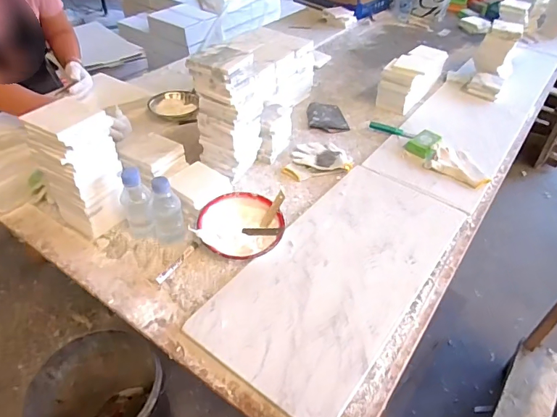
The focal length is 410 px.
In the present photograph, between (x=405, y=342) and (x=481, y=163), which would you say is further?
(x=481, y=163)

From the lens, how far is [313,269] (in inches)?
32.69

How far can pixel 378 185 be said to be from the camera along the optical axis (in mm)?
1020

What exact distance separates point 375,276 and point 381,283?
0.066 feet

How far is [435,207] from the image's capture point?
97.8cm

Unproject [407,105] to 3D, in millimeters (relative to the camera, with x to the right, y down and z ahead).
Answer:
(432, -344, 1335)

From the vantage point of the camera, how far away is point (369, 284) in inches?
31.69

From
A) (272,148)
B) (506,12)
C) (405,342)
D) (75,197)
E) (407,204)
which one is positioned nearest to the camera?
(405,342)

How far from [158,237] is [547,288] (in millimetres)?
1658

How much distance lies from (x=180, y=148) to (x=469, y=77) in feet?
3.79

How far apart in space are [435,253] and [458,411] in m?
0.88

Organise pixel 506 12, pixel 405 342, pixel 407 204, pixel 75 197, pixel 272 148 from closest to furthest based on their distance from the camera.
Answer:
pixel 405 342, pixel 75 197, pixel 407 204, pixel 272 148, pixel 506 12

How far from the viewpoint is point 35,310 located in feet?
5.71

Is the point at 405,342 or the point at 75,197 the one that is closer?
the point at 405,342

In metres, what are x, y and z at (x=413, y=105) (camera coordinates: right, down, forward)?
(0.461, -0.352, 1.363)

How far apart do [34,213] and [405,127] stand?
101.3cm

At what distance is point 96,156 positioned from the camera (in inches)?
32.16

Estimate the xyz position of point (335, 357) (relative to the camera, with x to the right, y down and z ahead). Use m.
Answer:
(0.097, 0.251, 0.686)

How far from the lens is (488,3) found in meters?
2.15

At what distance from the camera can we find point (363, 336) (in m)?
0.72

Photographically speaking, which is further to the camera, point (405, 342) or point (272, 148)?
point (272, 148)

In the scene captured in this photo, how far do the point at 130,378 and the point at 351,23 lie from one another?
175.0cm

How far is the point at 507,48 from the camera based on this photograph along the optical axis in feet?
4.68
